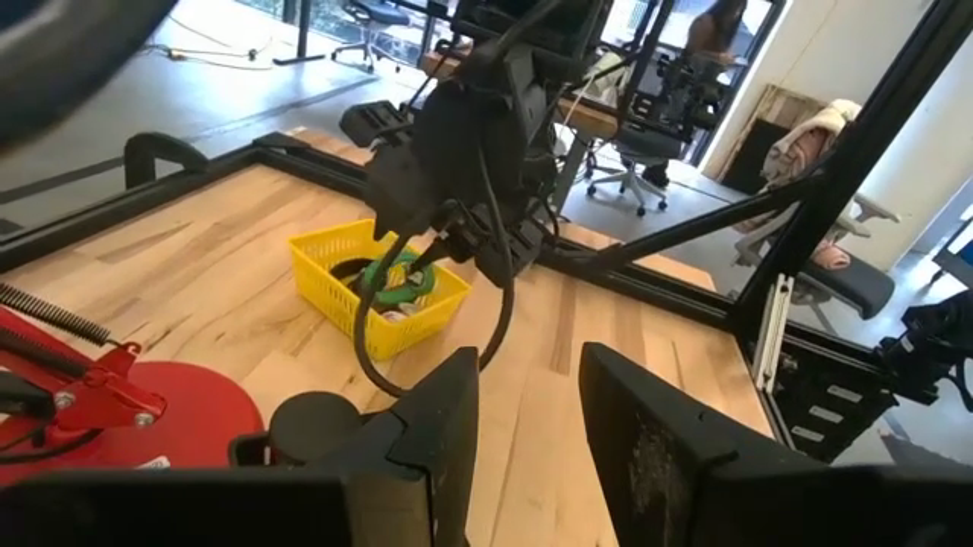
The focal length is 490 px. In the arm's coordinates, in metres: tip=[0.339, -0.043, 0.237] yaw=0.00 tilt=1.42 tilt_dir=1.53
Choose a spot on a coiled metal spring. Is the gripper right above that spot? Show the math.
Coiled metal spring: pixel (19, 301)
Spot straight below the gripper: below the picture
Gap right in the picture ≈ -0.216 m
Gap up in the picture ≈ 0.117 m
Picture right, in the arm's axes = (cos(yaw), sin(yaw)) = (cos(0.00), sin(0.00)) = (1.000, 0.000)
Picture up, in the arm's axes = (-sin(yaw), cos(yaw)) = (0.000, 1.000)
Move = gap right * picture right + gap up * picture up = -0.216 * (1.000, 0.000) + 0.117 * (0.000, 1.000) = (-0.216, 0.117) m
Goal = tip + move = (0.339, -0.043) + (-0.216, 0.117) = (0.123, 0.074) m
Length of the move = sqrt((-0.216)^2 + 0.117^2) = 0.246 m
Lined up (within 0.02 m)? 0.246 >= 0.02, so no
